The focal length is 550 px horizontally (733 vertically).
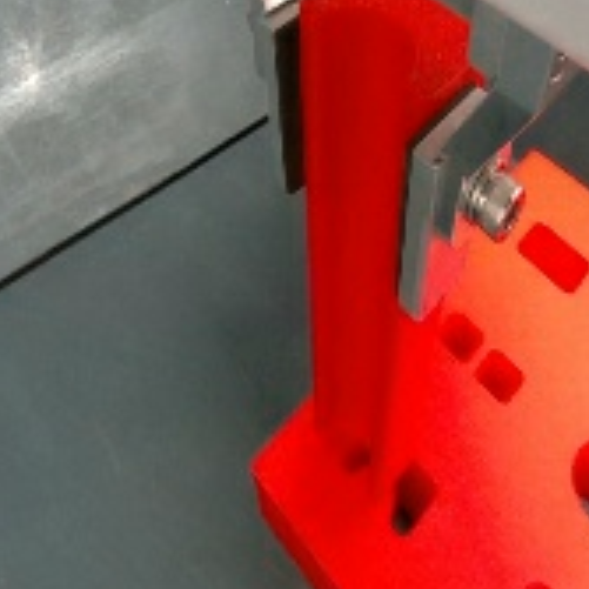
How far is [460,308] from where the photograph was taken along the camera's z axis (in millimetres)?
285

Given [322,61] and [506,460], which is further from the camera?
[506,460]

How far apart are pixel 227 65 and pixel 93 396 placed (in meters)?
0.20

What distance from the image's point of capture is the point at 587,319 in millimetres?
276

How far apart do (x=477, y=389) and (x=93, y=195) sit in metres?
0.27

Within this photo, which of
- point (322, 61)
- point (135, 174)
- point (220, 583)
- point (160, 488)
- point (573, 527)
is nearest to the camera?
point (322, 61)

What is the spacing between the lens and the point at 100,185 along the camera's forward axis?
38.7cm

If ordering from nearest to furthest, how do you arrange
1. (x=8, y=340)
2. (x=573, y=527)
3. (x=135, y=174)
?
(x=573, y=527) < (x=8, y=340) < (x=135, y=174)

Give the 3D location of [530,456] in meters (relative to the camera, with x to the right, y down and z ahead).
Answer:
(0.110, 0.056, 0.244)

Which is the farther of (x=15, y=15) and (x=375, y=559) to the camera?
(x=15, y=15)

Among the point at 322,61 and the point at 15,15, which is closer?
the point at 322,61

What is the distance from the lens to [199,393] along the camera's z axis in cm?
32.8

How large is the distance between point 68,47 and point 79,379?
0.547 ft

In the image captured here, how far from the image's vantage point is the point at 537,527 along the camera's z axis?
22.9 centimetres

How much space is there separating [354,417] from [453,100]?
0.11m

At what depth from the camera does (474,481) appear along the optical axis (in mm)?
241

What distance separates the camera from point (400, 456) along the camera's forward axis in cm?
22.4

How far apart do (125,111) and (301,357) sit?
18.1cm

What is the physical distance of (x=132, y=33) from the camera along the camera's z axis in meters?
0.39

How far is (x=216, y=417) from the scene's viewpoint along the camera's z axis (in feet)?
1.05

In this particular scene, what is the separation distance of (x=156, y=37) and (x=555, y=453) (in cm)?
32.7

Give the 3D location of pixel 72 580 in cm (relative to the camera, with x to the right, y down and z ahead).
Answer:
(-11.3, 10.9, 28.4)

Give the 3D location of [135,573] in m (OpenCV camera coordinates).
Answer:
(-0.081, 0.107, 0.283)
